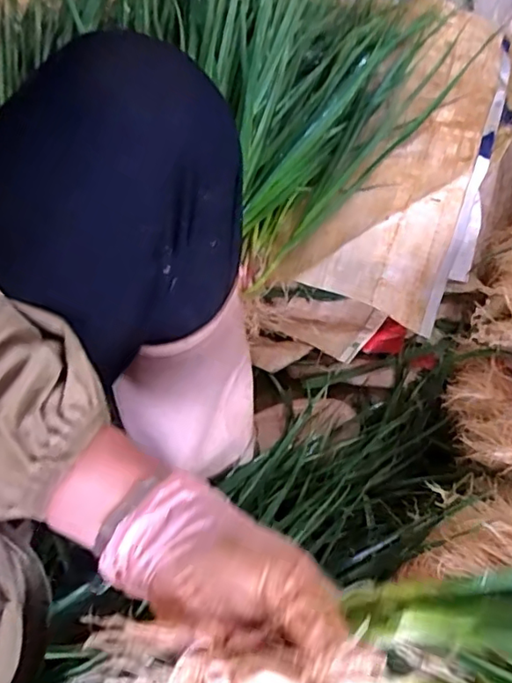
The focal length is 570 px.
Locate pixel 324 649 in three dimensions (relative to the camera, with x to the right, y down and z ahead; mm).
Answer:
(33, 138, 261)

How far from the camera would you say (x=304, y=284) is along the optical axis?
28.14 inches

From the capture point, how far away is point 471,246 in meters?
0.711

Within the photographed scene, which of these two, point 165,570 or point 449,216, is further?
point 449,216

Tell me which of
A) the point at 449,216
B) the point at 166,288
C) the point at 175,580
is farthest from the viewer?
the point at 449,216

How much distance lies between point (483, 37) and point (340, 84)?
28.1cm

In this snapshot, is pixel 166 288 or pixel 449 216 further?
pixel 449 216

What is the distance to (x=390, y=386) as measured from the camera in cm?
71.2

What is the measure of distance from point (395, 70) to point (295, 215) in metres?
0.274

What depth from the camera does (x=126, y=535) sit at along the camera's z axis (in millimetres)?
328

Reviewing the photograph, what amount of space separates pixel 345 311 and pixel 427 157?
23.4 centimetres

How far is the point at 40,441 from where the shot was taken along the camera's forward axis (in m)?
0.337

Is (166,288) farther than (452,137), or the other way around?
(452,137)

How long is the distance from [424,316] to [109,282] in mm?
438

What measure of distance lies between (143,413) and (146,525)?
17.0 centimetres

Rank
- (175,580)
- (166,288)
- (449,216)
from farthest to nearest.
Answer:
(449,216) → (166,288) → (175,580)

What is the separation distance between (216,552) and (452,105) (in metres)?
0.705

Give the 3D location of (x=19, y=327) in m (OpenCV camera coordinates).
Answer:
(-0.129, -0.009, 0.358)

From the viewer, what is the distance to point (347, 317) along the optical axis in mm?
737

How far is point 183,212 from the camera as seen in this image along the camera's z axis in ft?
1.216

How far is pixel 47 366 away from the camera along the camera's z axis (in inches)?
13.73

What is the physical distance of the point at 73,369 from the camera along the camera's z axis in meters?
0.357

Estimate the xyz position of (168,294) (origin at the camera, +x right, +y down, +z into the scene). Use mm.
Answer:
(-53, -33, 396)
